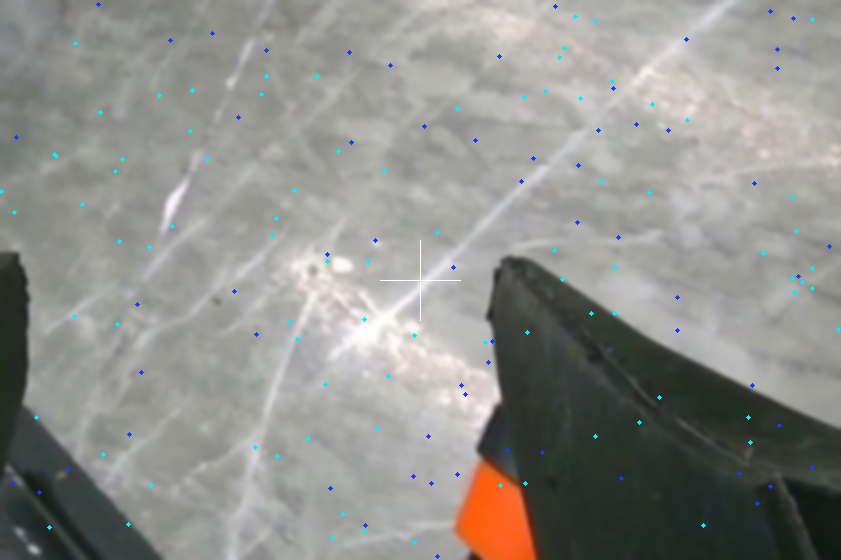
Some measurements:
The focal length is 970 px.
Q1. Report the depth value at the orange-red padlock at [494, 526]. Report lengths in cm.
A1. around 26.9cm

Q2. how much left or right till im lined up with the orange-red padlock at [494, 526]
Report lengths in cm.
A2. 6.1cm right

